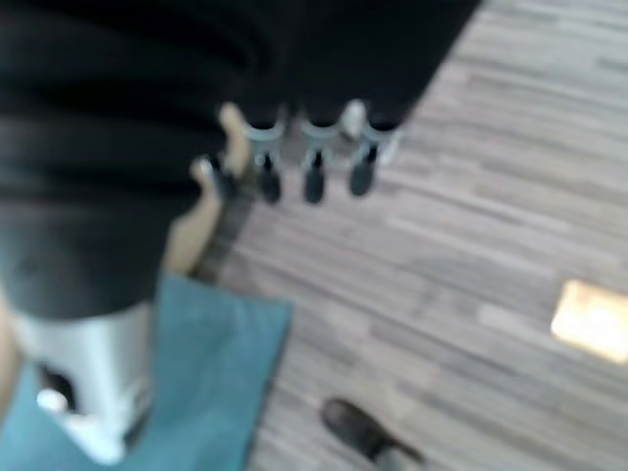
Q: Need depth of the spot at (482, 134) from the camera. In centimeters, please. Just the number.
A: 70.8
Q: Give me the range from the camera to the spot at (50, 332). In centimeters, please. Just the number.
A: 11.1
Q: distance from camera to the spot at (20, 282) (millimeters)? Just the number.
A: 99
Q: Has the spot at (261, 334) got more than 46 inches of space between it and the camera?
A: No.
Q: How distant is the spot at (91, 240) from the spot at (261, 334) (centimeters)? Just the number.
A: 51.3
